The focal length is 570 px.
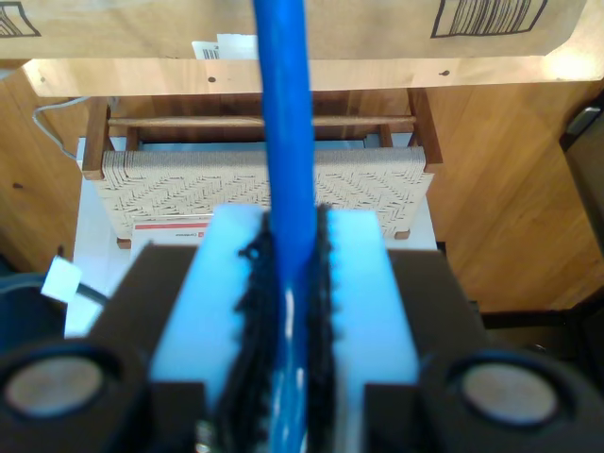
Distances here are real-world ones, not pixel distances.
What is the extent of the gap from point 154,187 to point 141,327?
1454 millimetres

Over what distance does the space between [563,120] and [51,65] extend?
5.854 ft

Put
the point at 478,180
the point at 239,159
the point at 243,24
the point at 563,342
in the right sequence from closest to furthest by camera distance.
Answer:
the point at 243,24, the point at 239,159, the point at 478,180, the point at 563,342

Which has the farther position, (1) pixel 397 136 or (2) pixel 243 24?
(1) pixel 397 136

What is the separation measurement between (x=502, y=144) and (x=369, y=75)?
155.8 centimetres

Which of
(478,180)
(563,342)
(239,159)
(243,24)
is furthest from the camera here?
(563,342)

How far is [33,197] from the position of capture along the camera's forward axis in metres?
2.000

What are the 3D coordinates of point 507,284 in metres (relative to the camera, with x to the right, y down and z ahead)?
(1.035, 0.314, 3.018)

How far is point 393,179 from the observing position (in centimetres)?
160.2

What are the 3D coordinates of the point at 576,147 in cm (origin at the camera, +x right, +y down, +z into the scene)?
(92.6, -26.6, 200.8)

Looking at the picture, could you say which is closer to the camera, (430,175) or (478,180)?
(430,175)

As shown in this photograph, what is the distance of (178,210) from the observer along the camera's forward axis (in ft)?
5.164

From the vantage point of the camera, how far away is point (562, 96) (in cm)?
184.8

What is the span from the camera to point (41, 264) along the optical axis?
2420 millimetres

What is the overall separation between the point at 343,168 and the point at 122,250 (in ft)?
2.420

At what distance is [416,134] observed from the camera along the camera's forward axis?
1622 mm

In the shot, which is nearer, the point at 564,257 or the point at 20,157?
the point at 20,157

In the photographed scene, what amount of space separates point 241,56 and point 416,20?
13.1 centimetres

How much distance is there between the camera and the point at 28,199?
2008 mm

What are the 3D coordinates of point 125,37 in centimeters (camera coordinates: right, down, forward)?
(-12.9, -13.2, 40.7)

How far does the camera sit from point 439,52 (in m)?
0.444

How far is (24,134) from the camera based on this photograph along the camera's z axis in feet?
5.670

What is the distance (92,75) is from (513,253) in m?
2.463
